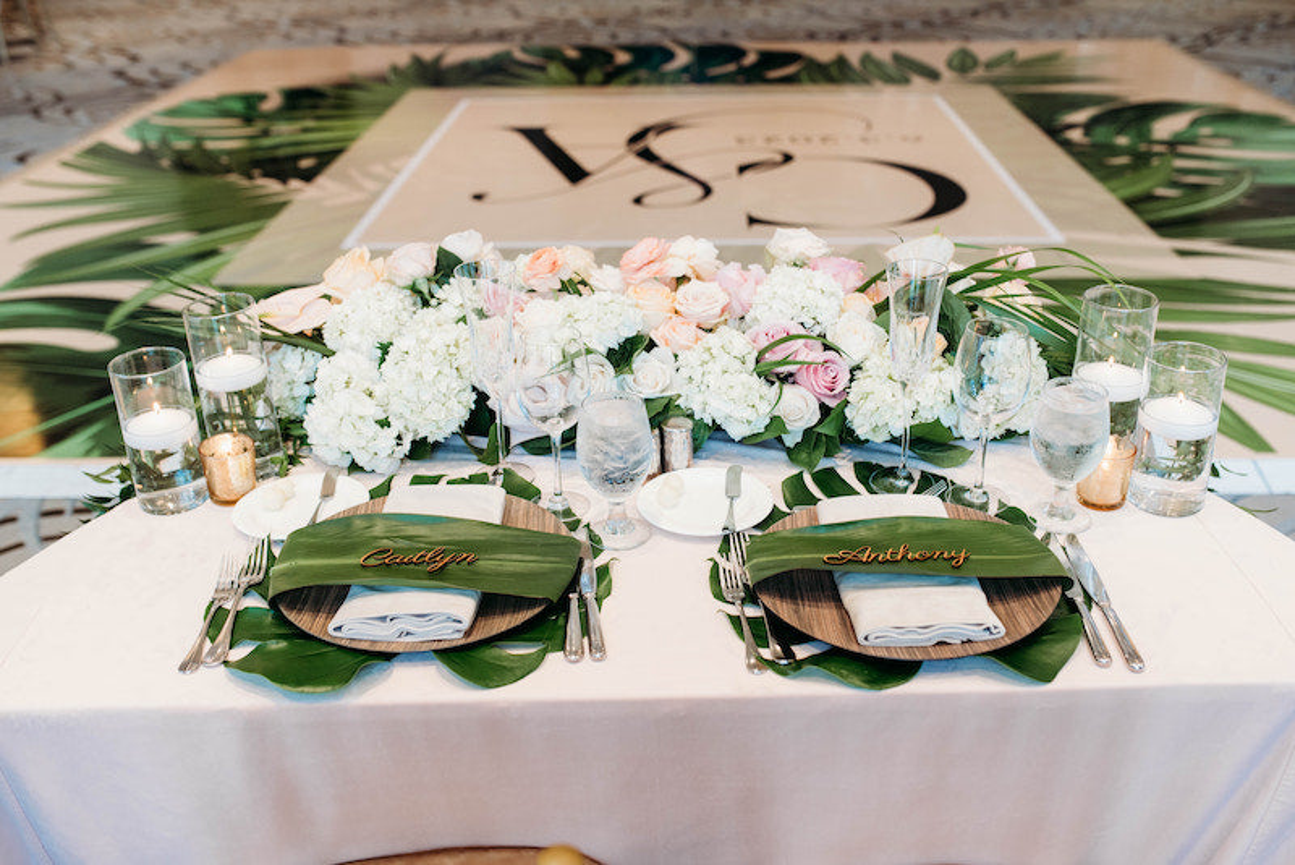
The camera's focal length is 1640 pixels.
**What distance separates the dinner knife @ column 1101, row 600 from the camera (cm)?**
approx. 166.0 cm

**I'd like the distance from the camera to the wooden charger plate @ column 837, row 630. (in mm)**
approx. 1612 mm

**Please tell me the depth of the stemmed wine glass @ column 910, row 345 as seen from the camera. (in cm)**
approx. 181.9 cm

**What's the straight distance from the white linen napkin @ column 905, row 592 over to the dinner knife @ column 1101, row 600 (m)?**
approx. 0.207 m

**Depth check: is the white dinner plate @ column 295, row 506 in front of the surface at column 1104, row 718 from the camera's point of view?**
no

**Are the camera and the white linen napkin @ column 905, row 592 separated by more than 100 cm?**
yes

